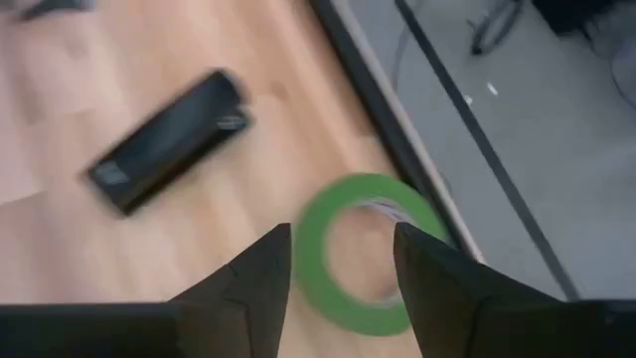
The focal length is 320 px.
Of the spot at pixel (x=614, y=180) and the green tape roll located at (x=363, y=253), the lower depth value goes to the green tape roll located at (x=363, y=253).
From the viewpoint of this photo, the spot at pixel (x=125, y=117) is twenty-four centimetres away.
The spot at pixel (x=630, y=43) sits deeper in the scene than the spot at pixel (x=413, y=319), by one hundred ninety-nine centimetres.
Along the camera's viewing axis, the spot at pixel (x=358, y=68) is thirty centimetres out.
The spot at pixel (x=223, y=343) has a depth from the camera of five centimetres.
